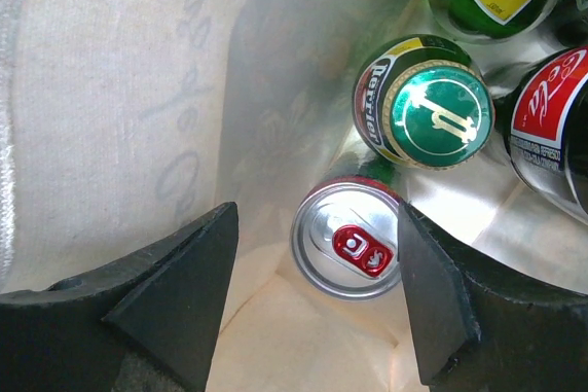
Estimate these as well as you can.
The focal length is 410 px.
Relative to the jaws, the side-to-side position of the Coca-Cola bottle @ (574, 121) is 7.1cm to the right.
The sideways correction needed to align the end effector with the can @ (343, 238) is 1.1cm to the right.
